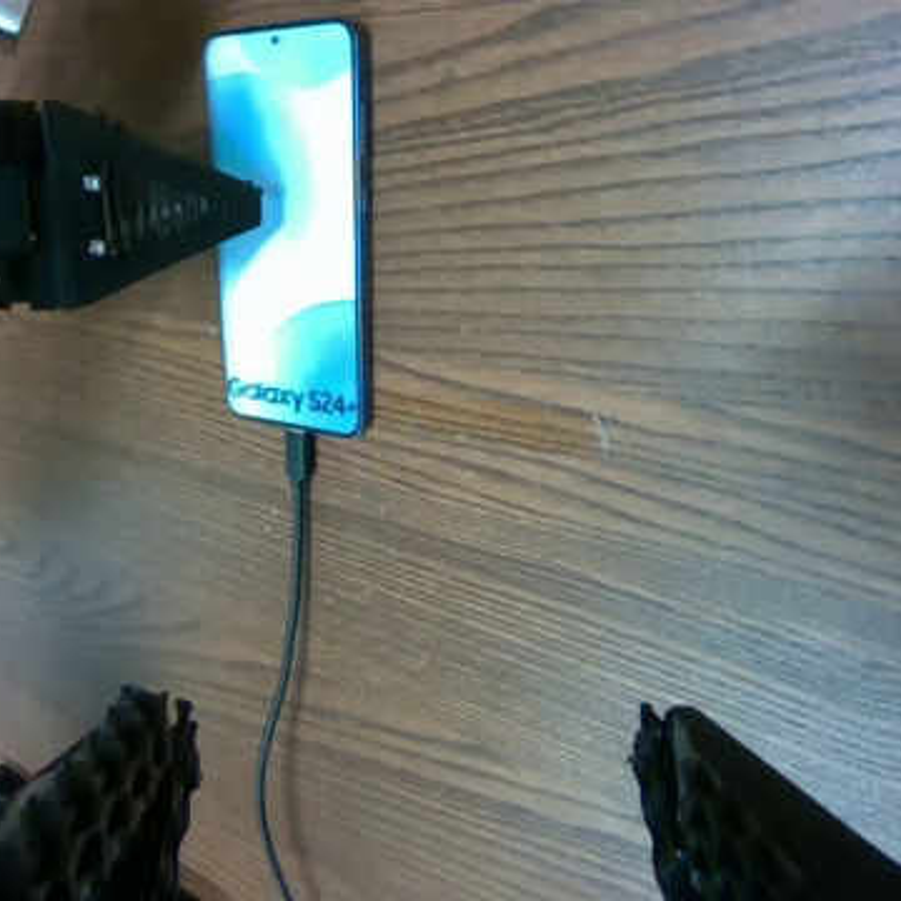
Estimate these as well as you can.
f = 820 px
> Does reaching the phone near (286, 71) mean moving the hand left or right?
left
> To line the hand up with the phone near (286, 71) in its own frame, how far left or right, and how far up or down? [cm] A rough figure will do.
6 left, 7 up
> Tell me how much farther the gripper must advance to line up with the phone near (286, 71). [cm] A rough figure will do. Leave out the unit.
27
